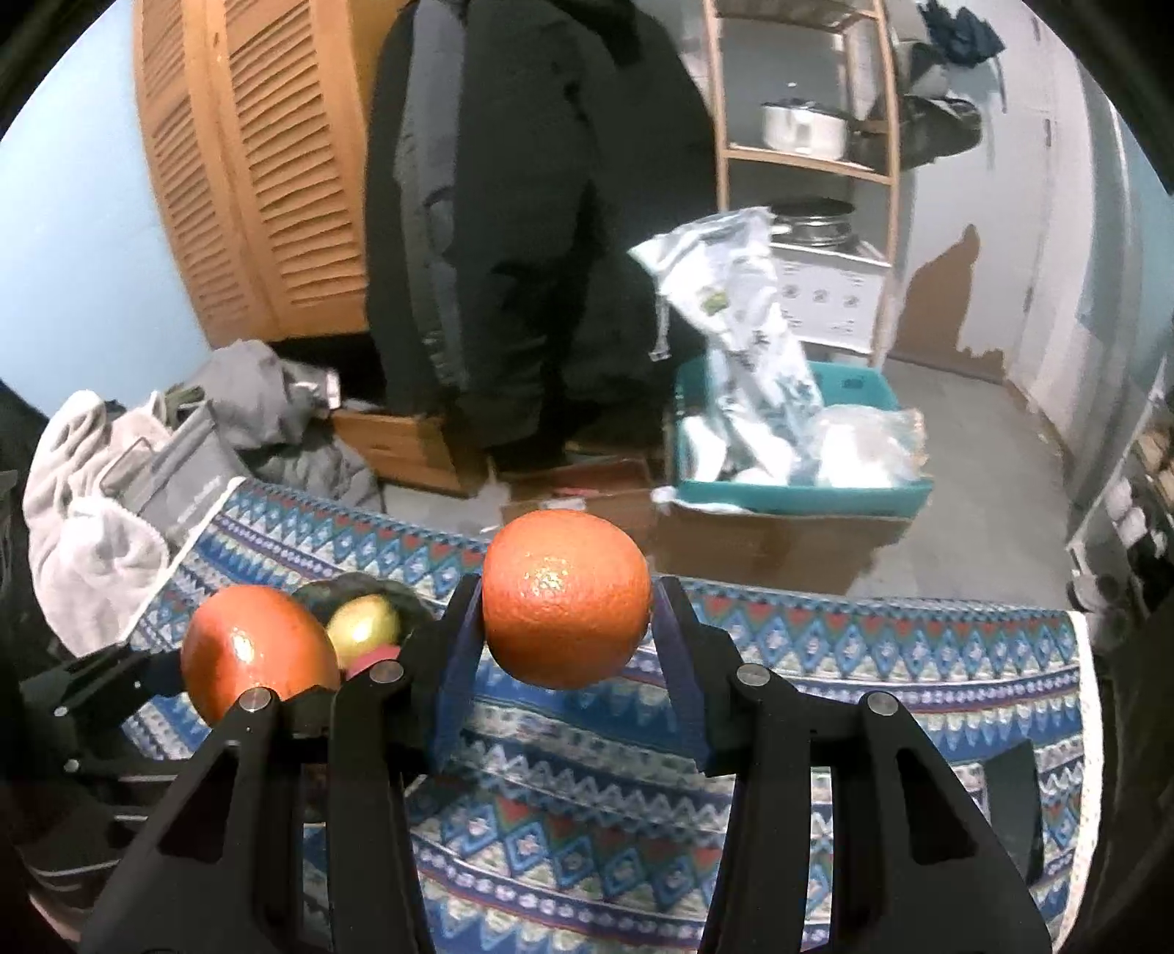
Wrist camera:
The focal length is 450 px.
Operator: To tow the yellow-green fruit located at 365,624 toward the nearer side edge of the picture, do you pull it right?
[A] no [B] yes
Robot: A
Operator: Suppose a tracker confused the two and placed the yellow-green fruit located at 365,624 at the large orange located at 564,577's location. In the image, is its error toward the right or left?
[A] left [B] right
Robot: B
